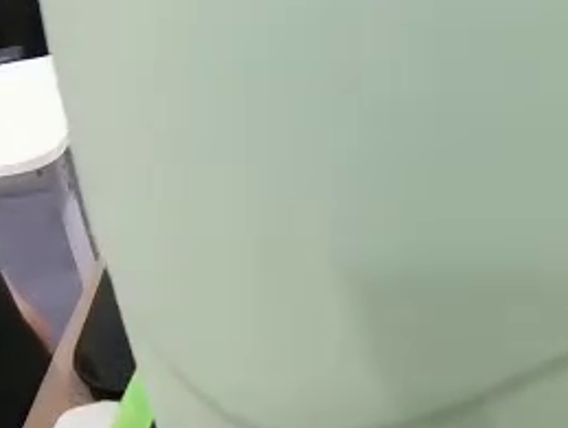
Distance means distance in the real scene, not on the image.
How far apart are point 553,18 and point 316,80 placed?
0.057ft

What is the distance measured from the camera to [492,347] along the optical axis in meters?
0.070

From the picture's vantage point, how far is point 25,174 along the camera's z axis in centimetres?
101.5

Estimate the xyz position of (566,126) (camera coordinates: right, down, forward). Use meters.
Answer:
(0.021, -0.006, 0.057)

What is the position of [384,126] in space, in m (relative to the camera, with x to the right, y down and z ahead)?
(0.007, -0.006, 0.057)

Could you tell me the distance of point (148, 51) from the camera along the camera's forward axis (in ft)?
0.201

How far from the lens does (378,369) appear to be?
72 millimetres

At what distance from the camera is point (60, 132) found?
3.492 feet

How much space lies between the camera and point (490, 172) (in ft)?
0.194

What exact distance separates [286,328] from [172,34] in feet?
0.092

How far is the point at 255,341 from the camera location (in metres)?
0.073

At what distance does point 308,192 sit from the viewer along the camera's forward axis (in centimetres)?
6.2

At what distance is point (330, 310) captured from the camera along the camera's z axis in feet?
0.225

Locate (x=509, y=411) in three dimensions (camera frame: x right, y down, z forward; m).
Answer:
(0.022, 0.020, 0.075)
